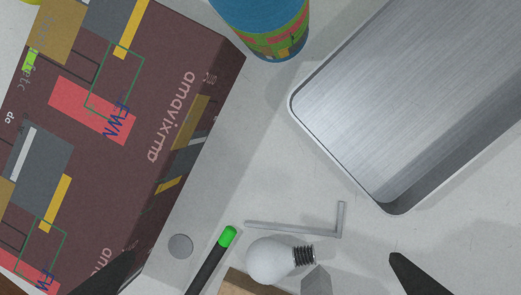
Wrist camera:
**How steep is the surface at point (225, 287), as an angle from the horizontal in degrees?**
1

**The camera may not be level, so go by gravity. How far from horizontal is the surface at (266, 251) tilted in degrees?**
45

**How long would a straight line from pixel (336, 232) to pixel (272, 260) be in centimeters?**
5.0

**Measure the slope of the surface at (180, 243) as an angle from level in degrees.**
0

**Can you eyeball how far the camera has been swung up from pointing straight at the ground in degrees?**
10

